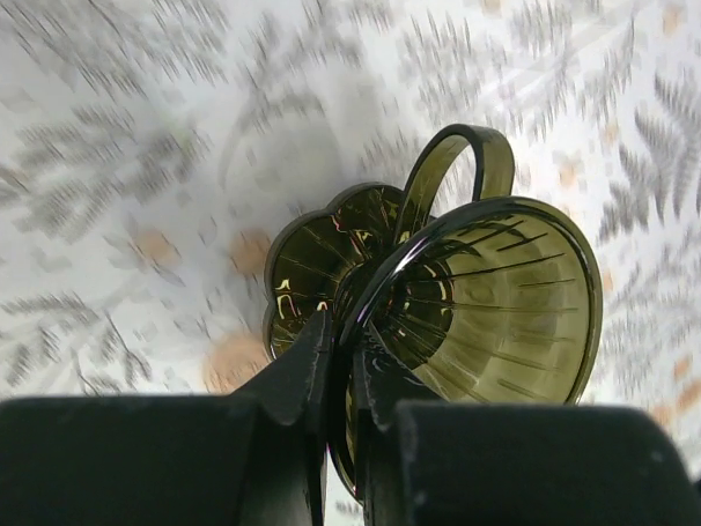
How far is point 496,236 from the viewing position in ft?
0.503

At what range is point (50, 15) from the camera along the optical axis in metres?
0.137

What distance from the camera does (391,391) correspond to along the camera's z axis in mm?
82

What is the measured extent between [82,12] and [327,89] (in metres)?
0.084

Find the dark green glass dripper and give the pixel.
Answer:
(495, 294)

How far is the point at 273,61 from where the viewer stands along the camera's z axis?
16.5cm

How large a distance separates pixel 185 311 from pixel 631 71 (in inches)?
9.53

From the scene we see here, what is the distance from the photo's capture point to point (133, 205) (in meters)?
0.164

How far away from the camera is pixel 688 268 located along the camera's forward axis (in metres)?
0.298

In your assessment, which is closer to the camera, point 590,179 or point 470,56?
point 470,56

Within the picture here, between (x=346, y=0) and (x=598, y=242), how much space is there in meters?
0.191

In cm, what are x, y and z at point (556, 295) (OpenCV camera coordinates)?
(7.3, 1.1, 16.0)

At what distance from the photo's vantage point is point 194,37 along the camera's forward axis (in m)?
0.153

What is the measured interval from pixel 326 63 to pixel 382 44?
0.024m

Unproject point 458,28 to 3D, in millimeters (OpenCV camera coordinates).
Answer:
(45, -97, 185)

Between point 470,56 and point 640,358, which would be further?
point 640,358

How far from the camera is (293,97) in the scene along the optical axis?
0.563ft
